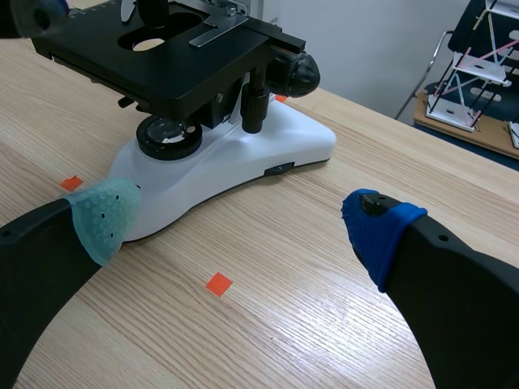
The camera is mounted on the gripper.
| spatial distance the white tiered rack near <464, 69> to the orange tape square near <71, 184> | 114.1 cm |
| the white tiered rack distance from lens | 100.3 cm |
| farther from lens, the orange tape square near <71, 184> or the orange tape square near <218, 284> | the orange tape square near <71, 184> |
